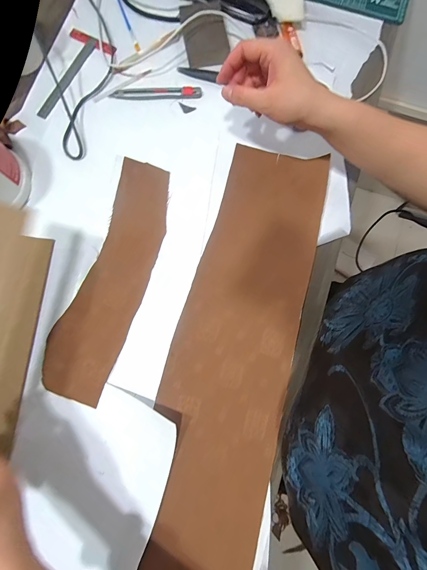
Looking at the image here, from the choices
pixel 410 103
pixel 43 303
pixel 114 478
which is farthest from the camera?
pixel 410 103

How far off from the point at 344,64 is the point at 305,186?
0.807 feet

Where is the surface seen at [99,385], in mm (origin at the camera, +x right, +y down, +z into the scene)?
(-158, 139, 372)

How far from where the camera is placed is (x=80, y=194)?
0.415 meters

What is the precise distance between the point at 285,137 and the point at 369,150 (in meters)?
0.143

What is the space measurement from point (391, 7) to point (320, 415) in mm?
725

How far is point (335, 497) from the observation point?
0.195 m

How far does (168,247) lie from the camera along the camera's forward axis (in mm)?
397

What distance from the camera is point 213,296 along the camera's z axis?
38.8 cm

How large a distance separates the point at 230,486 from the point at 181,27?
28.41 inches

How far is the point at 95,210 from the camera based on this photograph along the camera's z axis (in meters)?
0.409

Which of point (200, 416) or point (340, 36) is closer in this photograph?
point (200, 416)

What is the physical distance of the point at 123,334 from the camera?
1.269 feet

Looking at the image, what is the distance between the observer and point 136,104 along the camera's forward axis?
448 millimetres

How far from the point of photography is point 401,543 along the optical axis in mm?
149

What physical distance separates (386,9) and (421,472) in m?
0.738

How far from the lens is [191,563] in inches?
12.94

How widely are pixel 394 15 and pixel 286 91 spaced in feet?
1.430

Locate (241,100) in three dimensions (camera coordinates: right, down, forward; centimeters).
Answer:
(3.4, -22.3, 32.5)

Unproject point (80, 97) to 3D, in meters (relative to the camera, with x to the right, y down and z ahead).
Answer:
(-0.222, -0.314, 0.449)

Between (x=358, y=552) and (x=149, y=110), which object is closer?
(x=358, y=552)

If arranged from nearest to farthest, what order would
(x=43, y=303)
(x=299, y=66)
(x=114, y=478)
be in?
(x=299, y=66) → (x=114, y=478) → (x=43, y=303)

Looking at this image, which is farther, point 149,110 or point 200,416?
point 149,110
